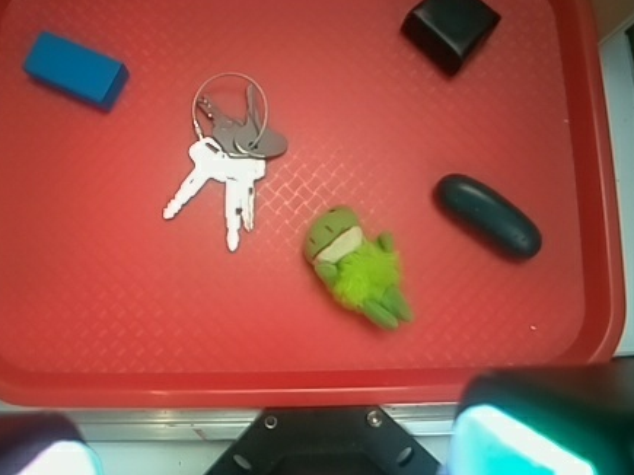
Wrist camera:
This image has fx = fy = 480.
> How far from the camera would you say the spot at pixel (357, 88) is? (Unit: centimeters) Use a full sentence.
The spot at pixel (357, 88) is at a depth of 31.8 cm.
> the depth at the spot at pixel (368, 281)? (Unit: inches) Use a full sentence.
The spot at pixel (368, 281) sits 11.1 in from the camera.
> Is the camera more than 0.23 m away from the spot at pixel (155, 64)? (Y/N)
Y.
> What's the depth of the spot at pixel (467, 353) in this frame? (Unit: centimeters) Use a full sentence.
The spot at pixel (467, 353) lies at roughly 29.6 cm from the camera.
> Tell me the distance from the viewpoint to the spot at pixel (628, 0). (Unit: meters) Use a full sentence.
The camera is separated from the spot at pixel (628, 0) by 0.297 m.
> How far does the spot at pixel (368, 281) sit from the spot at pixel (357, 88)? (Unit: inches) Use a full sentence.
The distance separating the spot at pixel (357, 88) and the spot at pixel (368, 281) is roughly 5.0 in.
